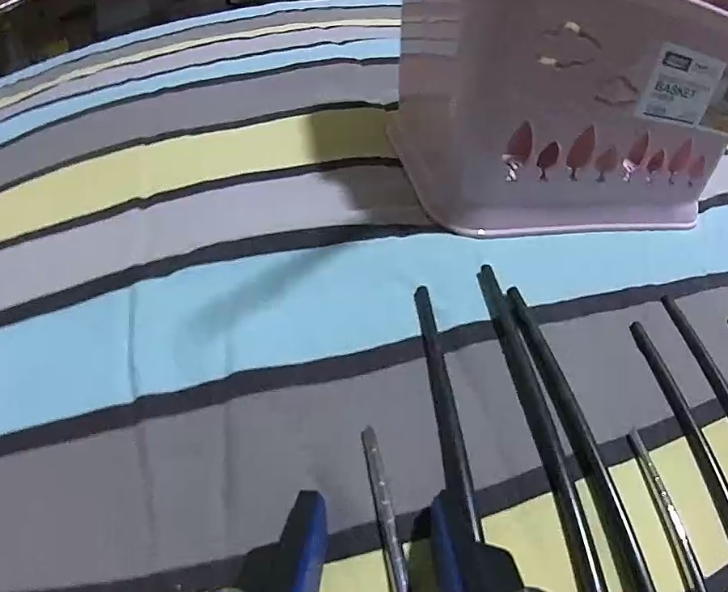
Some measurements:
(1) please estimate depth for point x=175, y=273
In metres, please.
Solution: 0.17 metres.
(2) Measure how far point x=213, y=16 and point x=328, y=152 are from each other. In metres, please.
Solution: 0.33 metres.
(3) Say the depth of point x=239, y=492. In metres, please.
Solution: 0.12 metres.
(4) Which one is farther, camera-wise: point x=328, y=152 or point x=213, y=16?
Solution: Point x=213, y=16.
